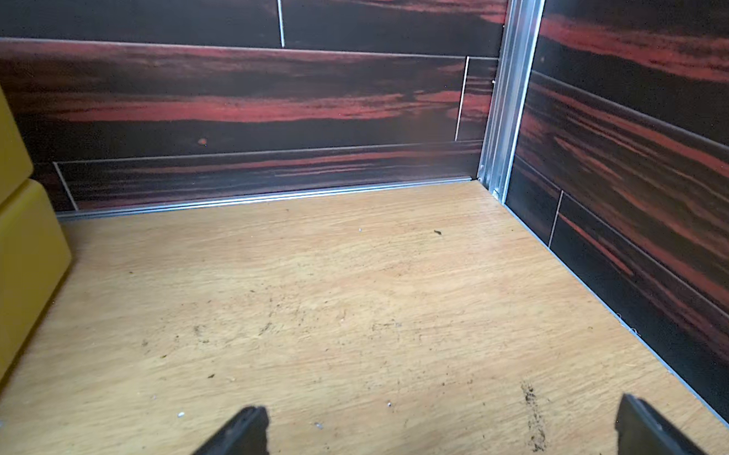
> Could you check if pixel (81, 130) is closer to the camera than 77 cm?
yes
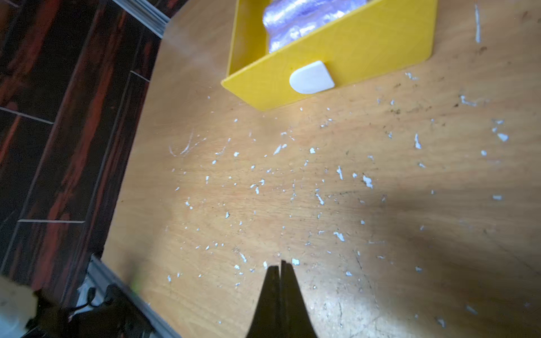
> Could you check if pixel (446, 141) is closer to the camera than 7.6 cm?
no
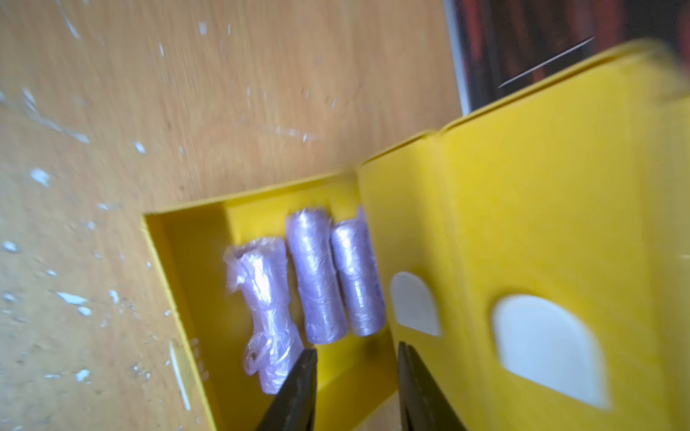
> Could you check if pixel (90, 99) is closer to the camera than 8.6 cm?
no
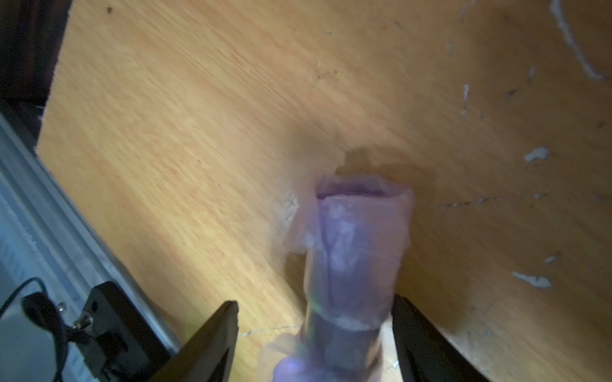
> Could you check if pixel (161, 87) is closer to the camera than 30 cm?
yes
